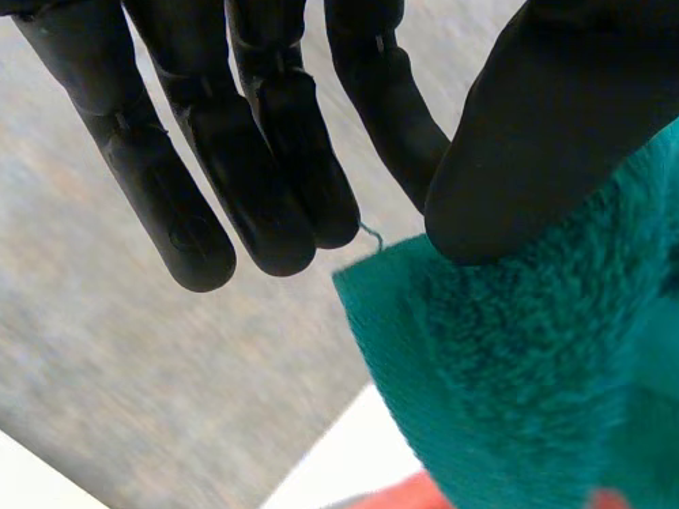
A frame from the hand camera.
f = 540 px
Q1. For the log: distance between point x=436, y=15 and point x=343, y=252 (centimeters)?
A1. approx. 33.1 centimeters

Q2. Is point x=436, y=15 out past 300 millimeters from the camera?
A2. yes

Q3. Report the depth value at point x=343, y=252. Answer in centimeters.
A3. approx. 69.0 centimeters

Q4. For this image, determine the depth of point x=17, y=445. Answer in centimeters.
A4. approx. 60.9 centimeters

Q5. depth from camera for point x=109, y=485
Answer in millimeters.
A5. approx. 640 millimeters

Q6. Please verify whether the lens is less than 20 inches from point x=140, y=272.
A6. no

